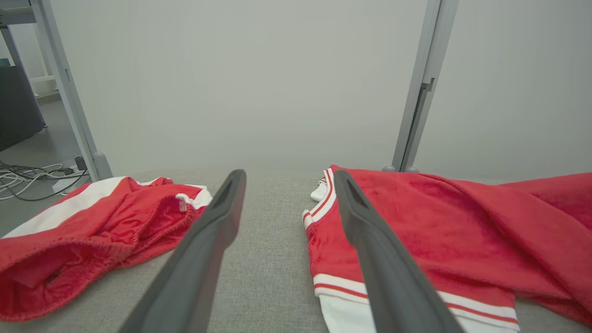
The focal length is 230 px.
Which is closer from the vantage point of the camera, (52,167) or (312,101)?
(312,101)

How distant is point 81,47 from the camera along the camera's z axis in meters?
0.606

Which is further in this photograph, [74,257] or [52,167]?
[52,167]

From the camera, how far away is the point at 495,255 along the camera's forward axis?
8.31 inches

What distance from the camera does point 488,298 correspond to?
0.188m

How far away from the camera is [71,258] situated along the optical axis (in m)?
0.201

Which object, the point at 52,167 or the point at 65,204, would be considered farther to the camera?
the point at 52,167

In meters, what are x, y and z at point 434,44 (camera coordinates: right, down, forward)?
(0.344, -0.301, 0.548)

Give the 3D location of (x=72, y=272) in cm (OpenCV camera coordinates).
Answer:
(-20.1, 9.6, 20.1)

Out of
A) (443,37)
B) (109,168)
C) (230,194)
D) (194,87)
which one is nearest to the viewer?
(230,194)

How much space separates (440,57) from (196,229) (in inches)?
27.15

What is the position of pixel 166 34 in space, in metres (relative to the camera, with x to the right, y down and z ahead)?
(-0.334, -0.343, 0.579)

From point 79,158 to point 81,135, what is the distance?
0.412 meters

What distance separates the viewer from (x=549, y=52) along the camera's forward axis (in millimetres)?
524

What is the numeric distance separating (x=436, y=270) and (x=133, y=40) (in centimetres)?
80.2

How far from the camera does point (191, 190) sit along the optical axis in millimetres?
319

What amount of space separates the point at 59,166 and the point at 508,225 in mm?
1637

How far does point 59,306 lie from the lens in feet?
0.591

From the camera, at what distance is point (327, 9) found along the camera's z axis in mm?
530

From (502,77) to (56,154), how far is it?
2.030 metres

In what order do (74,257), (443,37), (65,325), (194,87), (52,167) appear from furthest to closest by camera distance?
1. (52,167)
2. (194,87)
3. (443,37)
4. (74,257)
5. (65,325)

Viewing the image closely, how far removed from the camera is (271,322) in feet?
0.607

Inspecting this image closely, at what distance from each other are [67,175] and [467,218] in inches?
58.73
